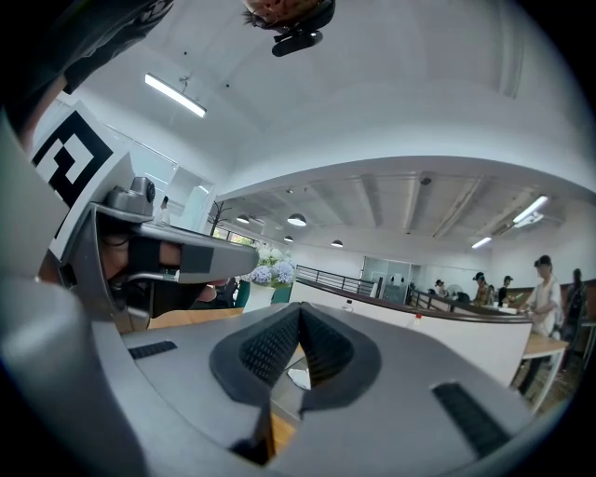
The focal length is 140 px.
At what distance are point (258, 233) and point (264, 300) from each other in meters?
6.780

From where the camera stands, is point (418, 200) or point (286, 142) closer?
point (286, 142)

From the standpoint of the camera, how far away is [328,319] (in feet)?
0.262

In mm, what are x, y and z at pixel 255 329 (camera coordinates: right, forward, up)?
(-23, 68, -53)

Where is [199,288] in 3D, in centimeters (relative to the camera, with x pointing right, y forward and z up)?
(-9.4, 11.6, -5.2)

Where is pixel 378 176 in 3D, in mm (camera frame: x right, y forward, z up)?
(2044, 3080, 1458)

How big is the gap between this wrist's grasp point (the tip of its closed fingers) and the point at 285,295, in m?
1.174

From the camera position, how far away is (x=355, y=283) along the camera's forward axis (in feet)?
18.851

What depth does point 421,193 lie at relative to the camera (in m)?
2.920

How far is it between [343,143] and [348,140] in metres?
0.068

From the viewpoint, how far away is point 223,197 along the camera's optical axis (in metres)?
3.074

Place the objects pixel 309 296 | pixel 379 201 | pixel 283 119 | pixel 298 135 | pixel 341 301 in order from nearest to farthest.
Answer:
pixel 341 301 < pixel 309 296 < pixel 298 135 < pixel 283 119 < pixel 379 201

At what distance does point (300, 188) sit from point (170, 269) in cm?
462.9

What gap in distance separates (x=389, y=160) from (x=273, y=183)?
1534mm

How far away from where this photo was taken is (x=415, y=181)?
8.554ft

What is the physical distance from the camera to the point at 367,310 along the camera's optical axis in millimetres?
745

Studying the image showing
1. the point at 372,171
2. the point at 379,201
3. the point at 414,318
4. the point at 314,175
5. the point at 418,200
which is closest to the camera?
the point at 414,318

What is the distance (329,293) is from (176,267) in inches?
38.45

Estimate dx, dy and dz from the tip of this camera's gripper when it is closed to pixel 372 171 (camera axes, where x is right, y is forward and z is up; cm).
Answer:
(76.4, 112.4, 67.9)

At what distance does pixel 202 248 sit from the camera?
9.5 cm

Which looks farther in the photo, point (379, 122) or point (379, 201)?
point (379, 201)

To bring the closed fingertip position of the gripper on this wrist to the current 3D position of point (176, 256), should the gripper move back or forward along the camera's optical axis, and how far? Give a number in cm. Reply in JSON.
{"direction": "back", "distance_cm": 2.3}

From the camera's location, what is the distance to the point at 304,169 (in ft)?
5.142

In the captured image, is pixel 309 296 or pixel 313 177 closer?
pixel 309 296

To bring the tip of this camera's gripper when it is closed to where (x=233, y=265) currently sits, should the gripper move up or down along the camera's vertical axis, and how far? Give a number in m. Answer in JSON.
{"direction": "up", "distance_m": 0.026}

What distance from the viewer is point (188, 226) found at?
3.093 meters

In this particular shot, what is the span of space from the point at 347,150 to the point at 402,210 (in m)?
4.009
